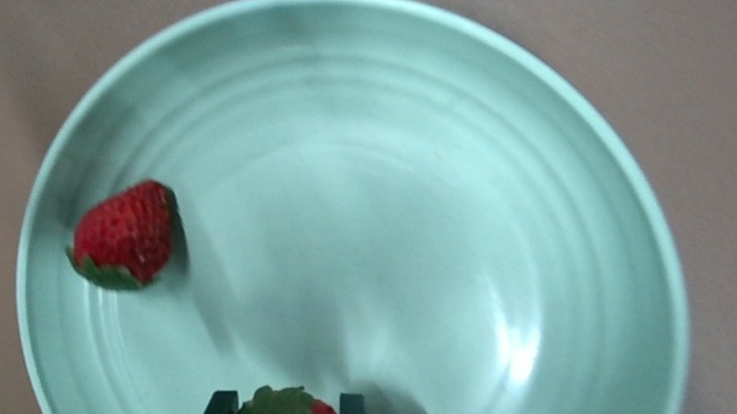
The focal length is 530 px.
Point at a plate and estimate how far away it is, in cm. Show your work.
Location: (426, 183)
Opposite edges: (27, 204), (686, 300)
Apparent span = sqrt((686 - 27)^2 + (300 - 204)^2) = 666 px
Actual span ≈ 18.9 cm
Distance = focal length * actual span / apparent span = 530 * 18.9 / 666 = 15.0 cm
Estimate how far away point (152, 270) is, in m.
0.169
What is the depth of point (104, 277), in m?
0.162
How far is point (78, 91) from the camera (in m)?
0.184
